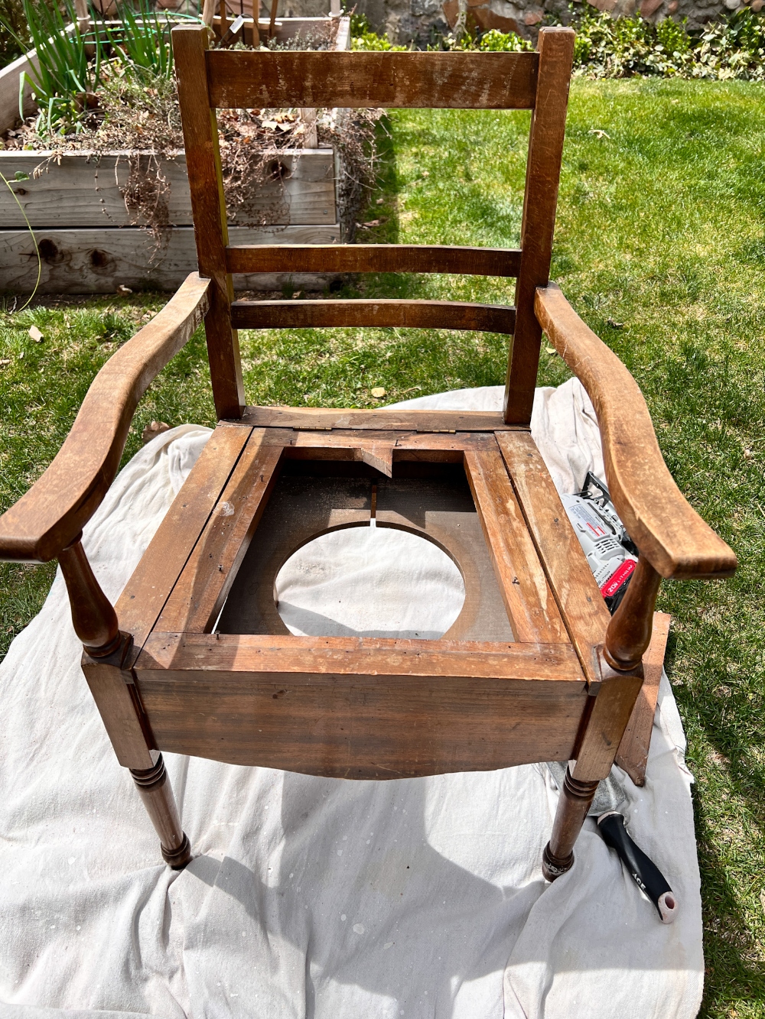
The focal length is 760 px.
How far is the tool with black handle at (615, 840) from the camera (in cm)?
145.5
